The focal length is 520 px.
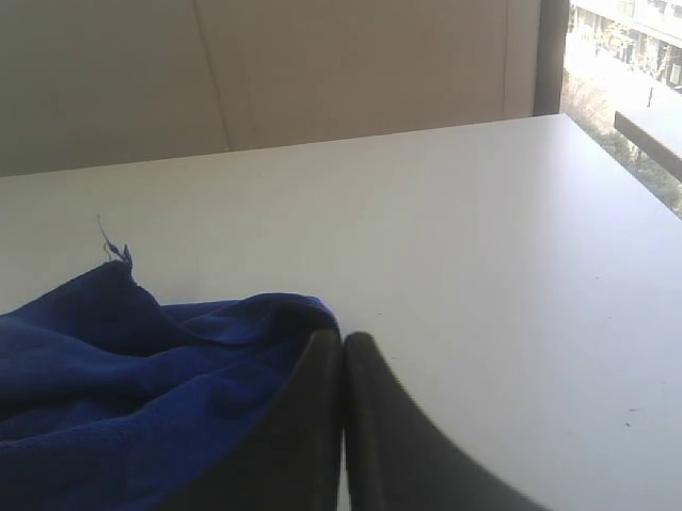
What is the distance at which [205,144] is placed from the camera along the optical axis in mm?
875

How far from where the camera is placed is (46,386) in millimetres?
334

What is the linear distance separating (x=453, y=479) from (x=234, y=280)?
423 millimetres

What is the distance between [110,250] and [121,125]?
39.9 cm

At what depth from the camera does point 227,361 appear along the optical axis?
358 mm

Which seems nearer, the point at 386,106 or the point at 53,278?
the point at 53,278

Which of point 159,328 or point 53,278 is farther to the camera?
point 53,278

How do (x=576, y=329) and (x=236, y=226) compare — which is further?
(x=236, y=226)

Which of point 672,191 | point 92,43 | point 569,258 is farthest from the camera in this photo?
point 92,43

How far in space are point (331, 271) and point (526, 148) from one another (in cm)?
32.0

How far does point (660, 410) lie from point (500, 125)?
47.8 cm

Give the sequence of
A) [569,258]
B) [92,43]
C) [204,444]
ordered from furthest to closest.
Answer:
1. [92,43]
2. [569,258]
3. [204,444]

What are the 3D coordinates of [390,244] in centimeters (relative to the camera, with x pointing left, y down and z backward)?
(-4.6, -1.0, -49.2)

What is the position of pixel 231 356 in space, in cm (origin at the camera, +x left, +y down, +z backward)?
(7.4, 6.8, -36.0)

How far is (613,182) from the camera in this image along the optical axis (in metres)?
0.539

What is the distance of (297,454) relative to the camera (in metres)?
0.072

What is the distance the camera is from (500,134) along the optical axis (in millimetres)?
679

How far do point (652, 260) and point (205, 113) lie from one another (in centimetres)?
67.0

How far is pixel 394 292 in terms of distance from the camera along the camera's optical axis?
430mm

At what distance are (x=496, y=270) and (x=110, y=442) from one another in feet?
1.010

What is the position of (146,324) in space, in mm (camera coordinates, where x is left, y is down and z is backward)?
(138, 49, -379)

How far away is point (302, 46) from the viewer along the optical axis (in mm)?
797

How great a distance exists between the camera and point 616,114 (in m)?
0.736
